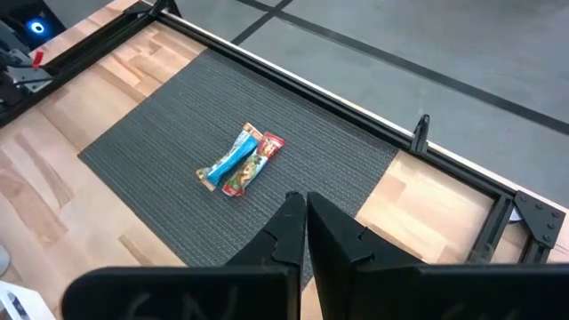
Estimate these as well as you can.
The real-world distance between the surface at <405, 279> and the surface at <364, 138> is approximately 49.2 cm.
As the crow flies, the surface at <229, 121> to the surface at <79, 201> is 29.8 cm.
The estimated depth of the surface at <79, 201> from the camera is 50.1 cm.
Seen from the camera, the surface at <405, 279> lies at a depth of 3.8 cm.
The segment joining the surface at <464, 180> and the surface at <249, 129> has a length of 36.0 cm.
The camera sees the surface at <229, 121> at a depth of 55.8 cm.
